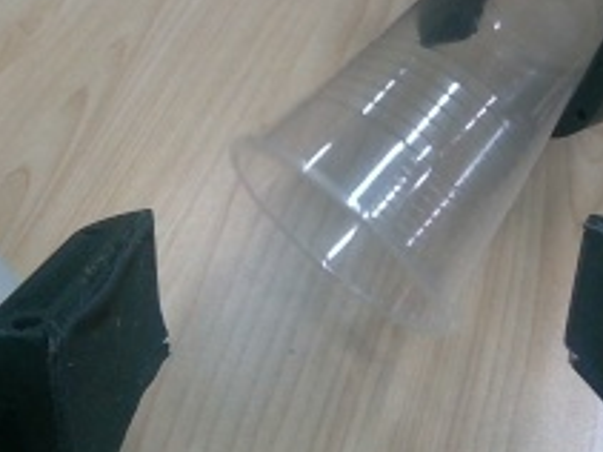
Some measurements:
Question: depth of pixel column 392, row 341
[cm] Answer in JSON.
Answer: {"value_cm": 19.8}

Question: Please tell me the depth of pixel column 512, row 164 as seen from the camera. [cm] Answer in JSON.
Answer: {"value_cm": 15.1}

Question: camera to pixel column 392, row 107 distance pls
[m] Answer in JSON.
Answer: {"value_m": 0.143}

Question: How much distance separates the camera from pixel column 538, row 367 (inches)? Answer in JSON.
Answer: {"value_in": 7.3}

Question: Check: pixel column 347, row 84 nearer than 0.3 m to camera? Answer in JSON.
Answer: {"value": true}

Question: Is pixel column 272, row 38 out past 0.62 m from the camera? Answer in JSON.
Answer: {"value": false}

